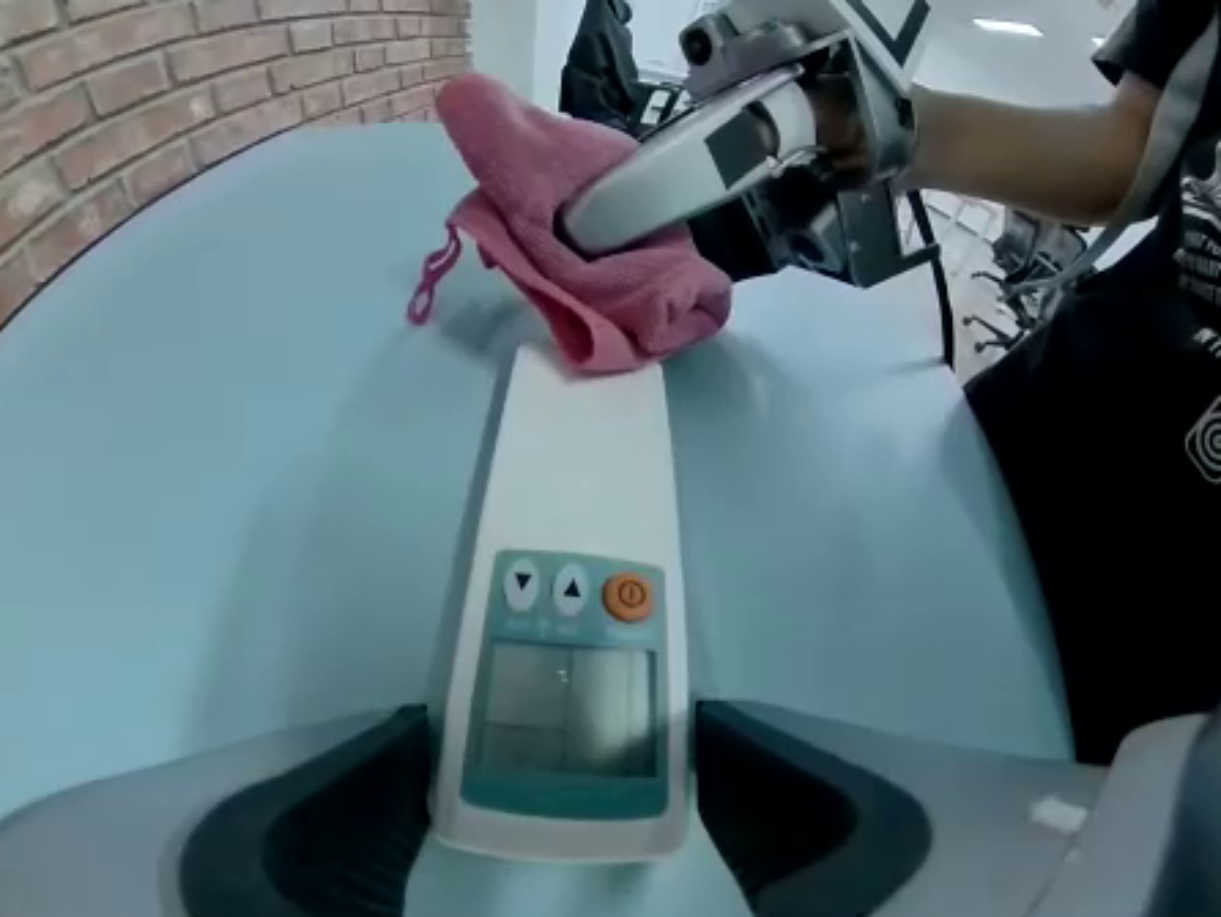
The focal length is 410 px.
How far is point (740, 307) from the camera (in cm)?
20.9
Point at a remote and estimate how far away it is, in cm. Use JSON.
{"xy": [576, 532], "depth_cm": 10.7}
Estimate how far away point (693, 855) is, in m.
0.084
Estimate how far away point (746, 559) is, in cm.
12.9
